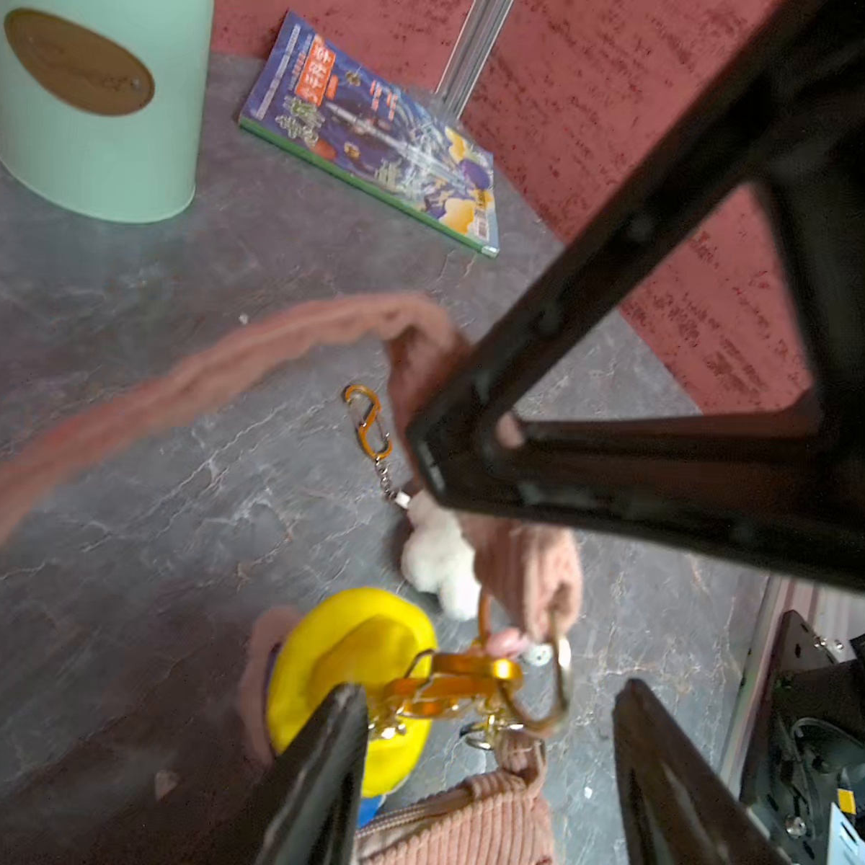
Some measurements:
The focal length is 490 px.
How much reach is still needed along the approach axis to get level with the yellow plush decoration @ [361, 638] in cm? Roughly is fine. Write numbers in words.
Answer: five centimetres
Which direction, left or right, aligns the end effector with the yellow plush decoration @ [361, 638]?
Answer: left
